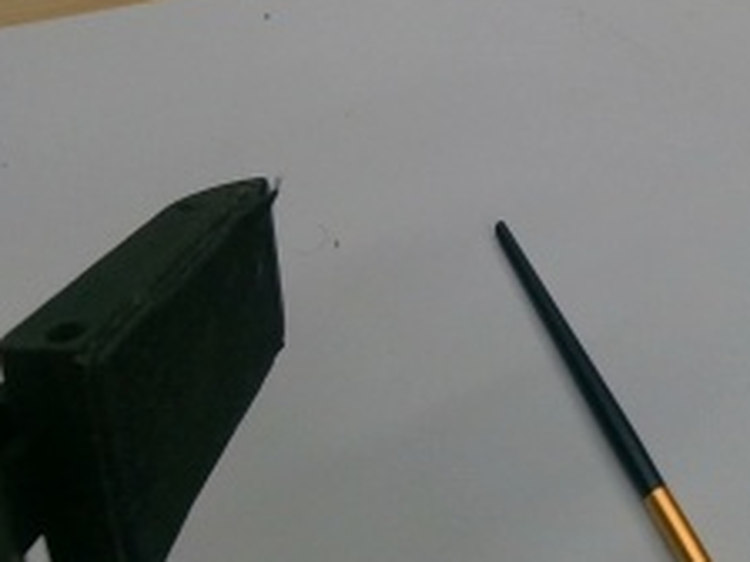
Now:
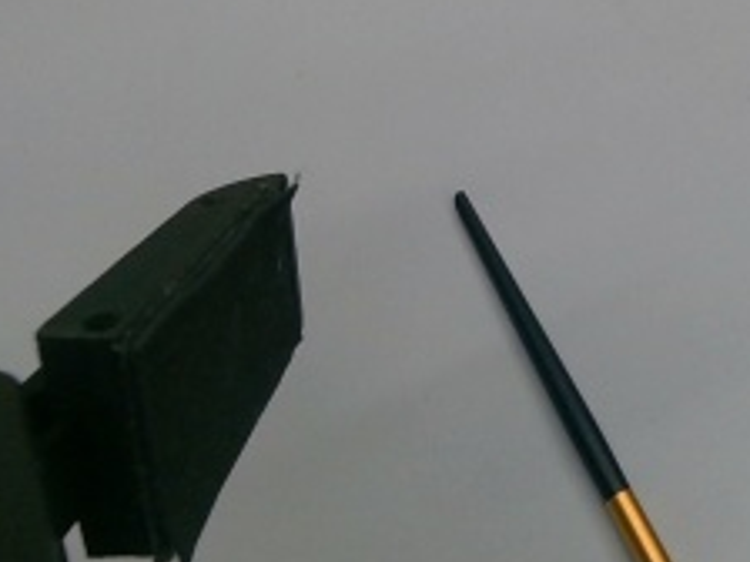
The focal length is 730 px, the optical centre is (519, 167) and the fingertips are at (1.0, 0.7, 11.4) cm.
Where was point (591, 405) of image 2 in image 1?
[627, 412]
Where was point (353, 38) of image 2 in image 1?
[392, 82]
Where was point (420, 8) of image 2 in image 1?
[453, 55]
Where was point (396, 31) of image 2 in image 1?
[432, 76]
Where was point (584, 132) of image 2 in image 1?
[609, 169]
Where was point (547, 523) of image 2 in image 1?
[590, 519]
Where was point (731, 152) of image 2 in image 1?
[748, 187]
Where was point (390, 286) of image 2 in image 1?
[436, 307]
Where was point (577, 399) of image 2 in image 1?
[615, 408]
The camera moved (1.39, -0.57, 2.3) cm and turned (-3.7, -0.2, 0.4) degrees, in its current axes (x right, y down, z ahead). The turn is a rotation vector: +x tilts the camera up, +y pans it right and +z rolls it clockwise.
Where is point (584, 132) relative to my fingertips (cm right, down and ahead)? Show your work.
Match in image 1: (609, 169)
Lens distortion: small
Without the rotation = (609, 169) rotated by (3.7, 0.2, -0.4) degrees = (612, 121)
Shift in x = 612 - 584 = 28 px
Pixels from centre = 612 - 519 = 93 px
Depth = (focal length * move right - pixels from centre * move ahead) / shift = (730 * 1.39 - 93 * 2.3) / 28 = (1014.7 - 213.9) / 28 = 800.8 / 28 = 28.6 cm
Right of the camera = (x - centre x) * depth / focal length = (584 - 519) * 28.6 / 730 = 2.5 cm
Down from the camera = (y - centre y) * depth / focal length = (132 - 167) * 28.6 / 730 = -1.4 cm
Offset = (right, down, depth) - fingertips = (2.5, -1.4, 28.6) - (1.0, 0.7, 11.4) = (1.5, -2.1, 17.2) cm
Is that point where the fingertips would close? no
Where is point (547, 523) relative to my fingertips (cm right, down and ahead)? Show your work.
Match in image 1: (590, 519)
Lens distortion: small
Without the rotation = (590, 519) rotated by (3.7, 0.2, -0.4) degrees = (593, 462)
Shift in y = 462 - 523 = -61 px
Pixels from centre = 462 - 167 = 295 px
Depth = (focal length * move down - pixels from centre * move ahead) / shift = (730 * (-0.57) - 295 * 2.3) / (-61) = (-416.1 - 678.5) / (-61) = -1094.6 / (-61) = 17.9 cm
Right of the camera = (x - centre x) * depth / focal length = (547 - 519) * 17.9 / 730 = 0.7 cm
Down from the camera = (y - centre y) * depth / focal length = (523 - 167) * 17.9 / 730 = 8.7 cm
Offset = (right, down, depth) - fingertips = (0.7, 8.7, 17.9) - (1.0, 0.7, 11.4) = (-0.3, 8.0, 6.5) cm
Is that point where the fingertips would close? no
